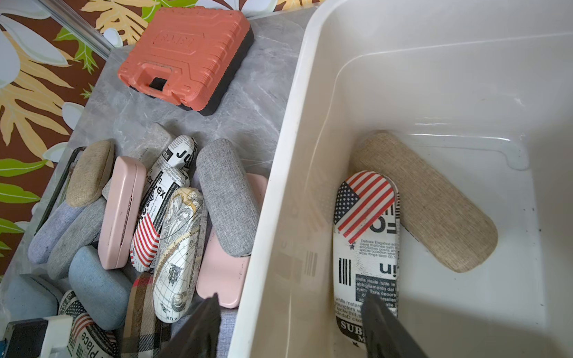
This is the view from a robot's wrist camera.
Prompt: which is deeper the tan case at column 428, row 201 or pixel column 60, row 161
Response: Pixel column 60, row 161.

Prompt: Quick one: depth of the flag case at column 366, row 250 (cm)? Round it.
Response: Around 23 cm.

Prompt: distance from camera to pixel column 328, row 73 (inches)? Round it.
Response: Around 8 in.

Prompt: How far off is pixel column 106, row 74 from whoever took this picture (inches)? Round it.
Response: Around 25 in.

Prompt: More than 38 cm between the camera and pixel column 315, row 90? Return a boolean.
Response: False

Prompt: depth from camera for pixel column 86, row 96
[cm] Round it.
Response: Around 68 cm.

